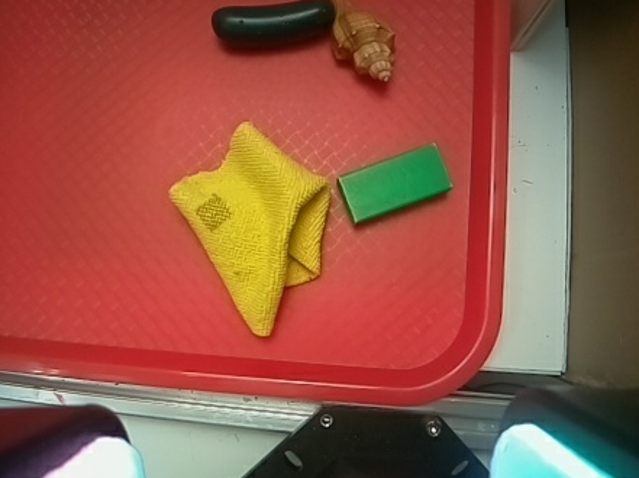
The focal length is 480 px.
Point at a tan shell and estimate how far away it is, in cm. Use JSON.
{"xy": [361, 41], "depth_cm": 28.0}
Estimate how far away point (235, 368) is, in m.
0.282
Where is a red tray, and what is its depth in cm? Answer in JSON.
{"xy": [34, 126], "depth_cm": 30.1}
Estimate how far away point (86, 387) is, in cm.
29.0
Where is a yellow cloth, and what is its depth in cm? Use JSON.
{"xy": [252, 216], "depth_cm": 27.1}
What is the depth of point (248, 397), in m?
0.288
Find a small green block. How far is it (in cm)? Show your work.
Location: (396, 181)
Endpoints: (344, 202), (445, 166)
Size in pixels = √((445 - 344)² + (202 - 166)²) = 107 px
True size ≈ 6.4 cm
Distance = focal length × true size / size in pixels = 480 × 6.4 / 107 = 28.7 cm
